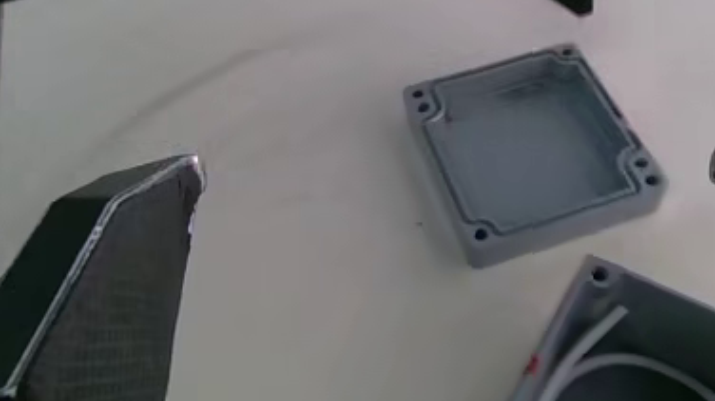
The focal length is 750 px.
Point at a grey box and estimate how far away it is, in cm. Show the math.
Pixel: (535, 158)
Edge pixels: (434, 181), (625, 117)
Size in pixels = √((625 − 434)² + (181 − 117)²) = 201 px
Real size ≈ 7.4 cm
Depth = focal length × real size / size in pixels = 750 × 7.4 / 201 = 27.6 cm
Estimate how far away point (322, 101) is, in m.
0.310
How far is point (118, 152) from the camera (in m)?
0.304
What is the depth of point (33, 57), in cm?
34.4
